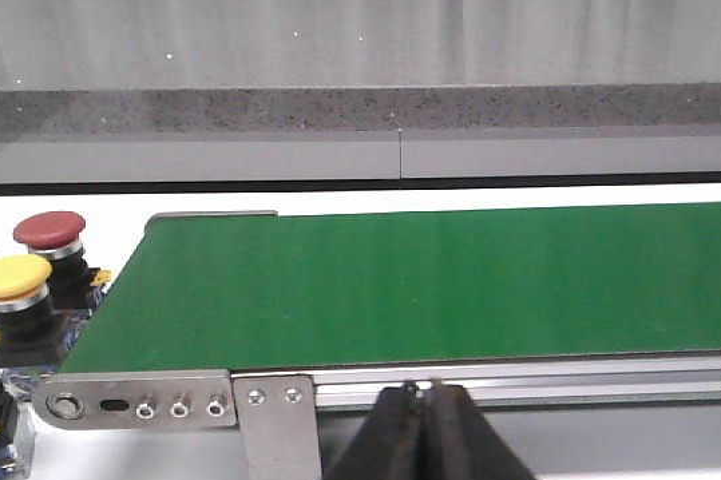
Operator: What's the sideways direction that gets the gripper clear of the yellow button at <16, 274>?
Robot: right
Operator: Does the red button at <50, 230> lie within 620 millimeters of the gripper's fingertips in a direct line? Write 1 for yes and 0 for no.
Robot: 1
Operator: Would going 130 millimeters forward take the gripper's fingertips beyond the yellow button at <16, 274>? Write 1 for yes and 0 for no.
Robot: 0
